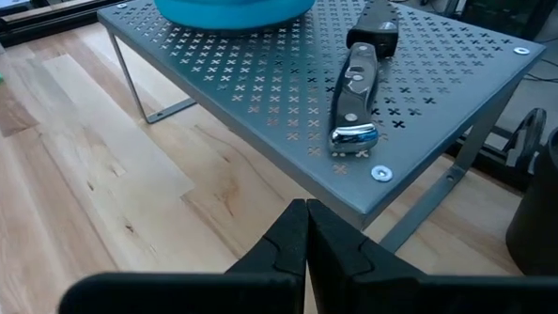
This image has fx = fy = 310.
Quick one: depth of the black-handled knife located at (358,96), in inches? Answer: The black-handled knife located at (358,96) sits about 6.3 in away.
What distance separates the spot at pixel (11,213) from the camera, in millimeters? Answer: About 292 mm from the camera.
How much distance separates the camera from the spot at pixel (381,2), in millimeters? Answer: That's 264 mm.
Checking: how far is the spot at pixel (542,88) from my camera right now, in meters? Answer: The spot at pixel (542,88) sits about 1.891 m away.
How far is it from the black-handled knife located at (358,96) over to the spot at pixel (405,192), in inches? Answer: ~7.2 in
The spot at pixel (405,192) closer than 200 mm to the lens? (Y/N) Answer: N
